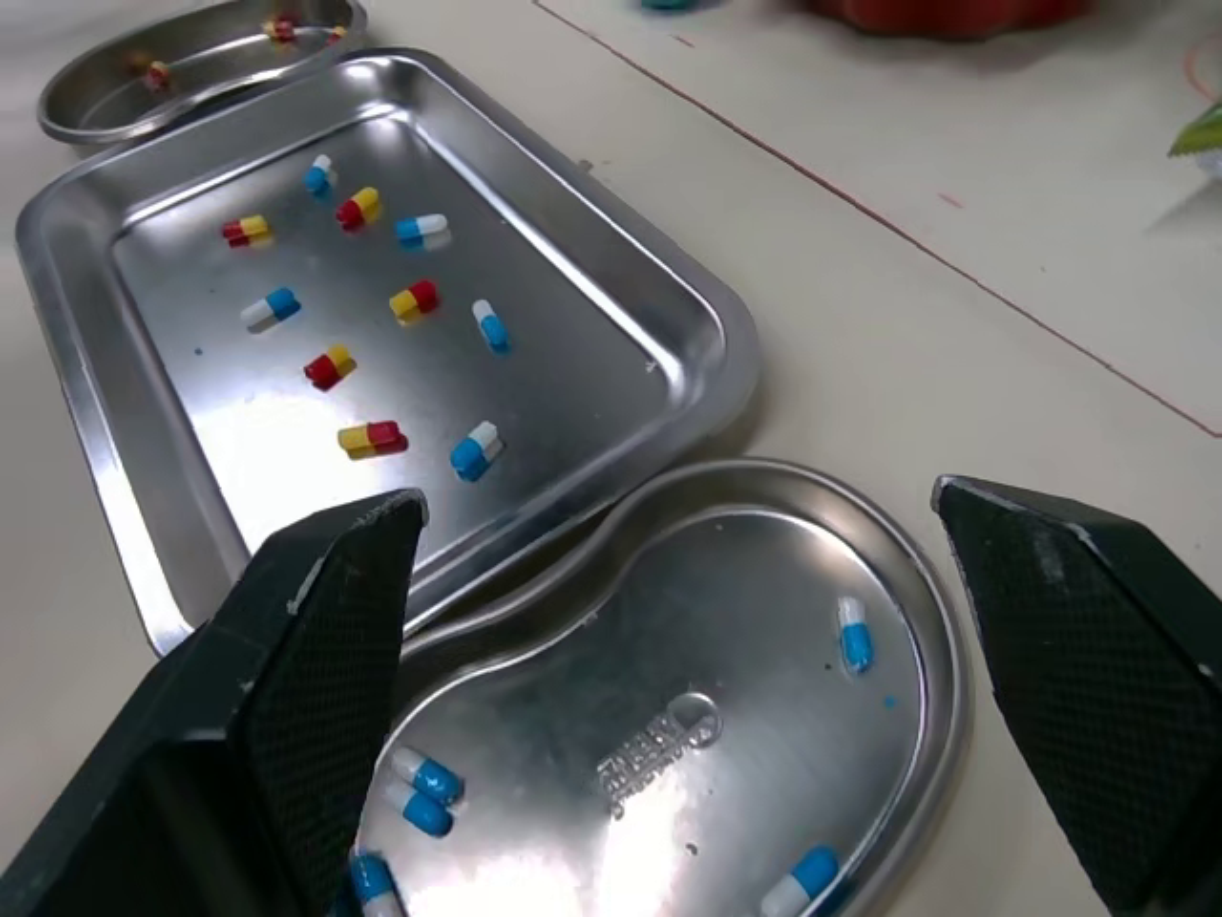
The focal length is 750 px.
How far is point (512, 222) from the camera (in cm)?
32.8
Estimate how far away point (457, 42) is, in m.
0.419
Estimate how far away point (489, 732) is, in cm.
19.9
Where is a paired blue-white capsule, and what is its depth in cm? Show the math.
Position in the image: (854, 635)
Endpoints: (848, 597), (861, 671)
Span in pixels = sqrt((861 - 848)^2 + (671 - 597)^2) = 75 px
Real span ≈ 2.0 cm
Distance = focal length * real span / span in pixels = 750 * 2.0 / 75 = 20.0 cm
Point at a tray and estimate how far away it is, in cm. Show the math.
Position in the image: (205, 430)
Endpoints: (89, 460), (657, 231)
Span in pixels = sqrt((657 - 89)^2 + (460 - 231)^2) = 612 px
Real span ≈ 21.1 cm
Distance = focal length * real span / span in pixels = 750 * 21.1 / 612 = 25.9 cm
